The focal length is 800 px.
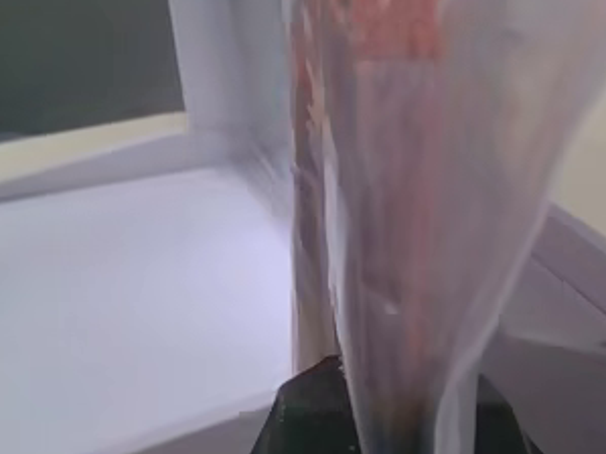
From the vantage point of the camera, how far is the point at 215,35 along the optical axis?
0.900 feet

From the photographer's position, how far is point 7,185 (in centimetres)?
27.5

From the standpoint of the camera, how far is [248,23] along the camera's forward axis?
27.2 centimetres

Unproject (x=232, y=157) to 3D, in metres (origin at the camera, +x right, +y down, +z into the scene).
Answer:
(-0.025, -0.024, 0.287)

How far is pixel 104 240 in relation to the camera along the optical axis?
0.791ft

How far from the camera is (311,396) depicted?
7.1 centimetres

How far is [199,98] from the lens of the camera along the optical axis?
0.936 feet

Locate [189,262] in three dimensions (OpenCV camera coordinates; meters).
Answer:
(-0.031, 0.010, 0.223)

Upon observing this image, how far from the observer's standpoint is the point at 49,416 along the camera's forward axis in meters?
0.165

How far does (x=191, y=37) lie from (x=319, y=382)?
22.0 cm

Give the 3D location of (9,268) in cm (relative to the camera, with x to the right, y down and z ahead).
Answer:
(-8.5, 1.2, 23.1)

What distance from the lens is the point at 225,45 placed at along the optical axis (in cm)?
27.6

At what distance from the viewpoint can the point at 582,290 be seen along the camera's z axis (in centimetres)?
18.5
